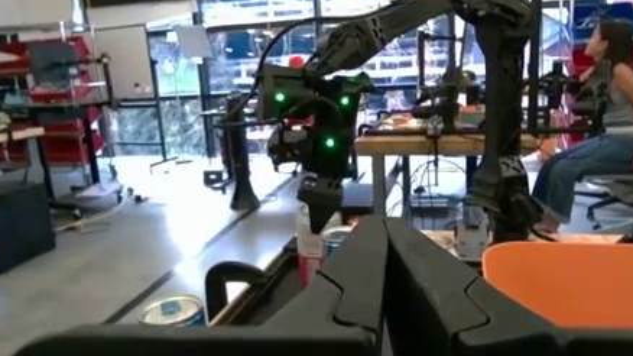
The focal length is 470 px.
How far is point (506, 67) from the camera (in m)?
0.67
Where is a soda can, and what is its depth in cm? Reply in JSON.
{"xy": [177, 313], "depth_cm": 38.8}
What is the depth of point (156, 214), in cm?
407.0
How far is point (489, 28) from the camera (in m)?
0.66
